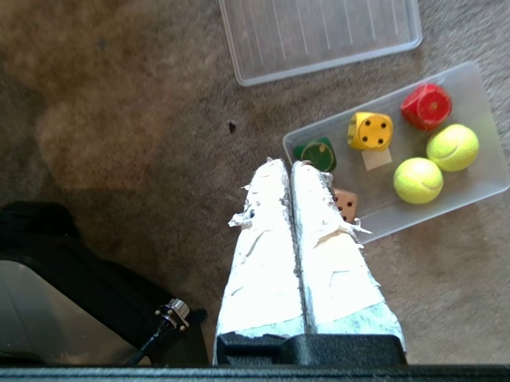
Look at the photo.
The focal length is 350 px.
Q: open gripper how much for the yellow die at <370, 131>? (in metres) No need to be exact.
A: 0.06 m
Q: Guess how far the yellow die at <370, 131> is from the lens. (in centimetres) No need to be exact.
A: 47 cm
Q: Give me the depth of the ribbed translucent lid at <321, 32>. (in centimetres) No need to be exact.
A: 51 cm
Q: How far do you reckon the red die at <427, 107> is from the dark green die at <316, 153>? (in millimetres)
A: 163 mm
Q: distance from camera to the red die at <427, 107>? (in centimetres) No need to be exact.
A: 47 cm
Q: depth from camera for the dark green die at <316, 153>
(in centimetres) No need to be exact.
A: 48 cm
